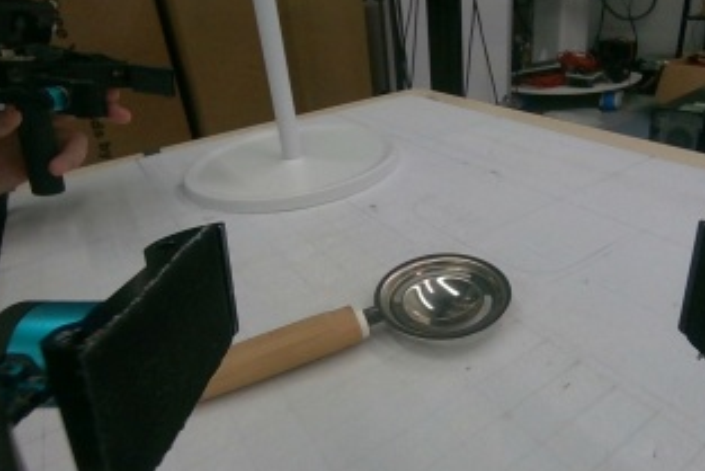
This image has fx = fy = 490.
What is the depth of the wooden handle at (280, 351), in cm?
23.3
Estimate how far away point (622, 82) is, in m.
2.819
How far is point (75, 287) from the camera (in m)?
0.324
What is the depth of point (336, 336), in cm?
23.8
